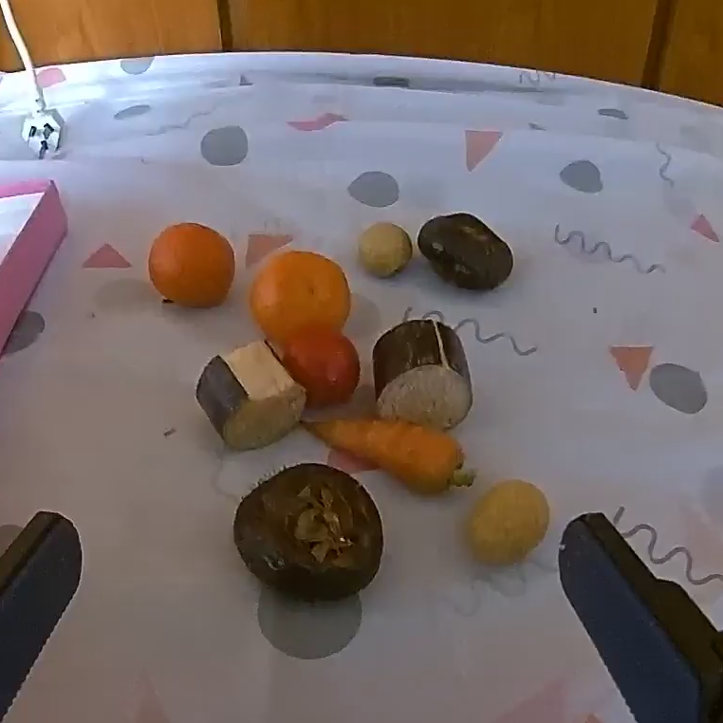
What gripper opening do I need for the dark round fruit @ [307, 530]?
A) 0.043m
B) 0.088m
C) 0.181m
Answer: A)
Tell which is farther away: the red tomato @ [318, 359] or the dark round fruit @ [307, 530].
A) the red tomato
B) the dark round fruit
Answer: A)
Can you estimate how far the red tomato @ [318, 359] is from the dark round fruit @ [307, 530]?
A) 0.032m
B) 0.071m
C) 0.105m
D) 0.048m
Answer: B)
